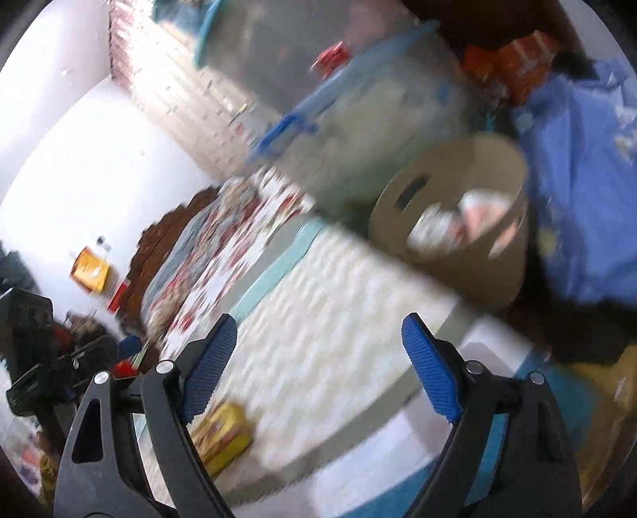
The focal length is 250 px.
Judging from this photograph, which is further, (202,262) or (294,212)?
(202,262)

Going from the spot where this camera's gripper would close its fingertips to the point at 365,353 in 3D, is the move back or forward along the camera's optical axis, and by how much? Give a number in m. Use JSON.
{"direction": "forward", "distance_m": 0.053}

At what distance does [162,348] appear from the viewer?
112.2 cm

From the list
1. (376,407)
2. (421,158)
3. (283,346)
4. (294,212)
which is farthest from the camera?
(294,212)

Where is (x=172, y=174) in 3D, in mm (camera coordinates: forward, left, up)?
(2188, 1548, 866)

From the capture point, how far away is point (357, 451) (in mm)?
124

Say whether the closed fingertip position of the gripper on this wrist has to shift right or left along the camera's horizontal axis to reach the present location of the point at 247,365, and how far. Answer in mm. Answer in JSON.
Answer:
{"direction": "left", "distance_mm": 92}

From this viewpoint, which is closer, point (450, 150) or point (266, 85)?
point (450, 150)

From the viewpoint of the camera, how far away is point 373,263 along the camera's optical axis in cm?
24.8

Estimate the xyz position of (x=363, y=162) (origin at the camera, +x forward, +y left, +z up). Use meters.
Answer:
(0.411, -0.080, 0.166)

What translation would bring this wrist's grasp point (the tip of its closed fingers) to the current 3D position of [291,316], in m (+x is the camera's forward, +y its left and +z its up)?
(0.165, 0.034, -0.037)

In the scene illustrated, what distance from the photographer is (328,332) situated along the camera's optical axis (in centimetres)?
22.9

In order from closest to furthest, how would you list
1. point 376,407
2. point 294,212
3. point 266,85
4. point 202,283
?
point 376,407
point 266,85
point 294,212
point 202,283

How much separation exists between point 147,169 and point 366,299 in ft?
9.016

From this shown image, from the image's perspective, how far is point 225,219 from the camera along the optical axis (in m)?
1.583

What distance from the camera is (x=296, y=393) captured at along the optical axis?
7.83 inches

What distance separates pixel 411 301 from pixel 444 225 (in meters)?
0.197

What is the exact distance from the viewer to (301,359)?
0.229m

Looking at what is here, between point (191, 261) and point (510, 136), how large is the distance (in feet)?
6.296

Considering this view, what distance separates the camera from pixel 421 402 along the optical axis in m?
0.122

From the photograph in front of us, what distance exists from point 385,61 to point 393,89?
0.048 meters

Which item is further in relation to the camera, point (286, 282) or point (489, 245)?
point (286, 282)

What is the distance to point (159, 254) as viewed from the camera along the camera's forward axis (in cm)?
207.5

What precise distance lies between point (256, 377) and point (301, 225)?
0.328 m

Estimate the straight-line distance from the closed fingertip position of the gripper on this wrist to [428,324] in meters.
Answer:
0.083

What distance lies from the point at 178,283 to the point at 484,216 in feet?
5.614

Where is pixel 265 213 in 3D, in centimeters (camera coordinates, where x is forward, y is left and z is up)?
(122.6, 26.8, 21.8)
